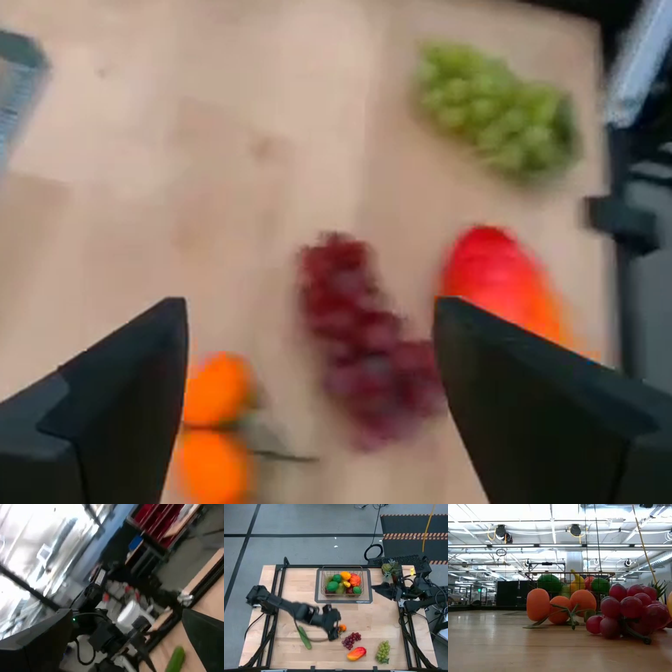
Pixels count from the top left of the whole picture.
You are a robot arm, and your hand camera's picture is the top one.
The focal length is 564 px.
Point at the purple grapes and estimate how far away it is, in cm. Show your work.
Position in the image: (358, 339)
Endpoints: (307, 248), (414, 430)
Span in the image = √((414 − 307)² + (430 − 248)²) = 211 px
Physical span ≈ 11.7 cm
Depth = focal length × physical span / span in the image = 564 × 11.7 / 211 = 31.3 cm
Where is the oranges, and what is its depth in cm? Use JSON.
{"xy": [216, 426], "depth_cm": 28.5}
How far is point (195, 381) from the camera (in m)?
0.28
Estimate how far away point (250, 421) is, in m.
0.30
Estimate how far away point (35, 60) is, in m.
0.40
